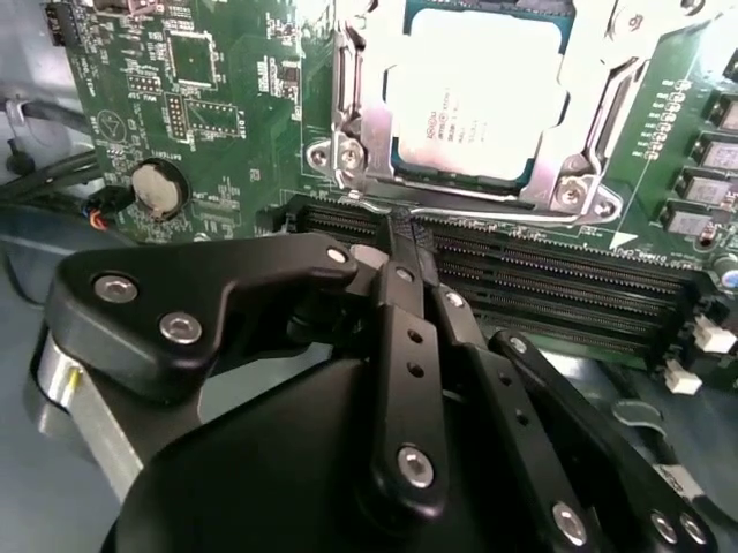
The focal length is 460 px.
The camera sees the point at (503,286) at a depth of 166 millimetres.
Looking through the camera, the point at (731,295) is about 137 millimetres away.
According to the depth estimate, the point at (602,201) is 140 millimetres from the camera.
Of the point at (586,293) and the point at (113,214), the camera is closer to the point at (586,293).
